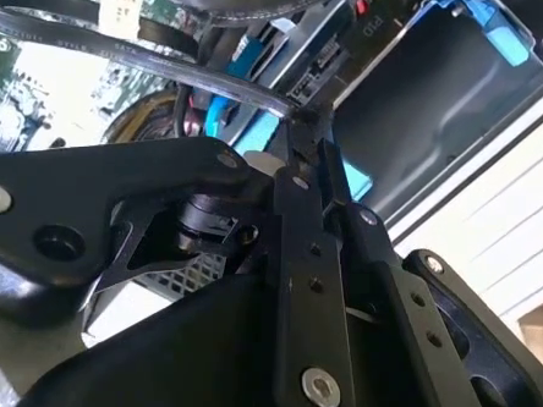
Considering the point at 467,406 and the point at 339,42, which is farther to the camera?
the point at 339,42

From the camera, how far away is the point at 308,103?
0.566 ft

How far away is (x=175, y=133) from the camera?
239 mm

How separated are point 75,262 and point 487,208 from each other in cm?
37.5

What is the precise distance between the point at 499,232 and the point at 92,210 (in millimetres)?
391

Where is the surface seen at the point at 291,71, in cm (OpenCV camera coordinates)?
(0.7, -4.8, 17.1)

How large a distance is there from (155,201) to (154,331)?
0.099 ft

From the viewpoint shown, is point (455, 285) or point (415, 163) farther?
point (415, 163)

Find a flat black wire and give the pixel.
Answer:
[162, 59]

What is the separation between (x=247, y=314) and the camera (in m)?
0.081

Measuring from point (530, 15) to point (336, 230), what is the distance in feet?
0.312

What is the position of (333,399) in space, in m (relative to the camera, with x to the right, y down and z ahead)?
(0.008, 0.026, 0.064)

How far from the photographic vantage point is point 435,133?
20.0 cm

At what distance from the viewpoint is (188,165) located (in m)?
0.101

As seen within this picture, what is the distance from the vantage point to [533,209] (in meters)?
0.384

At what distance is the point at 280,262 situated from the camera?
8.5 cm

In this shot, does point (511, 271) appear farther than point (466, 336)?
Yes

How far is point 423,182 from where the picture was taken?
0.621 ft
